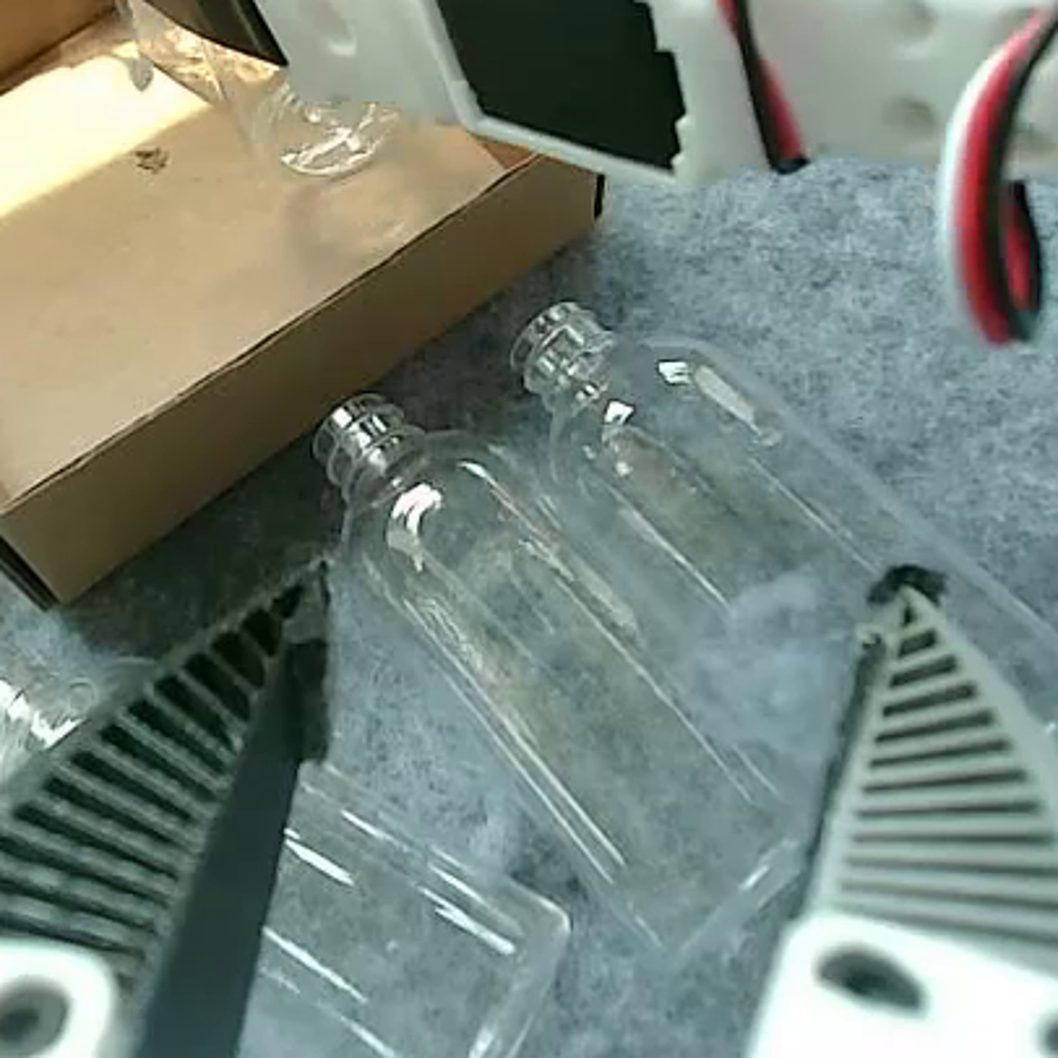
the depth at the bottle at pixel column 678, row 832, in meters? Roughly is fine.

Somewhere near 0.20 m.

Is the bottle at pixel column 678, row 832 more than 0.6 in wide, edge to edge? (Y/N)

Y

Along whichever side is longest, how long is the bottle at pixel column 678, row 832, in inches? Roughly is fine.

It's about 5 in long.

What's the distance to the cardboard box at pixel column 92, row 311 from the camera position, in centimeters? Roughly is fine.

Approximately 28 cm.

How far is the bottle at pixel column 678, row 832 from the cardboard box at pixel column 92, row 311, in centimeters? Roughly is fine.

Roughly 17 cm in a straight line.

